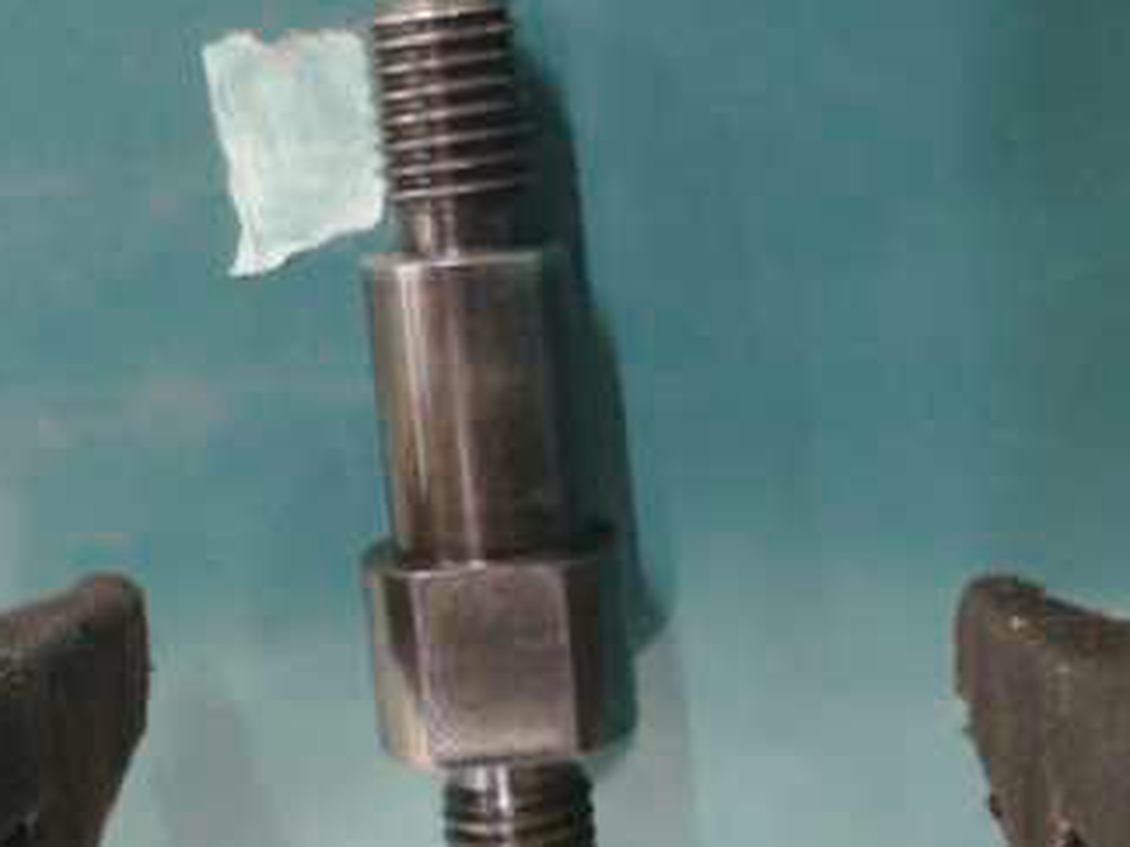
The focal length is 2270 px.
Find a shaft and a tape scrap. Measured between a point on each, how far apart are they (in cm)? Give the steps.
Shaft: at (477, 442), depth ≈ 16.6 cm
Tape scrap: at (292, 145), depth ≈ 17.3 cm
Gap across the image ≈ 2.7 cm
Depth gap = 17.3 - 16.6 = 0.7 cm
Total distance = sqrt(gap across the image^2 + depth gap^2) = sqrt(2.7^2 + 0.7^2) = 2.8 cm
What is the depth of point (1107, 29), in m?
0.17
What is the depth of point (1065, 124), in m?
0.17
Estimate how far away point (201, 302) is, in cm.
17.6
